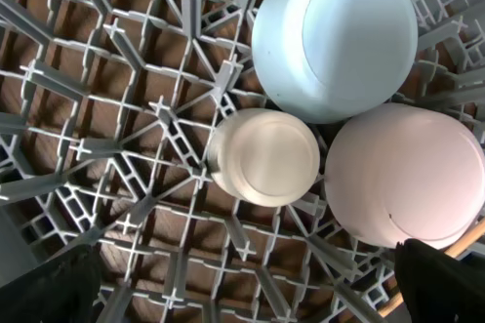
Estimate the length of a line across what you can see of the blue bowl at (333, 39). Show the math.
Real size: about 11.4 cm
Edges: (252, 47), (416, 47)
Size in the image = 416 - 252 = 164 px
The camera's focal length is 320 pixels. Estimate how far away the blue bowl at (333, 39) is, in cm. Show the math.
Depth = focal length * real size / size in the image = 320 * 11.4 / 164 = 22.2 cm
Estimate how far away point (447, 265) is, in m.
0.072
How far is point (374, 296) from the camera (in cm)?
29.9
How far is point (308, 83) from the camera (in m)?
0.208
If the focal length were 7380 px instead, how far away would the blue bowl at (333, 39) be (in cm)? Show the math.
Depth = focal length * real size / size in the image = 7380 * 11.4 / 164 = 513.0 cm
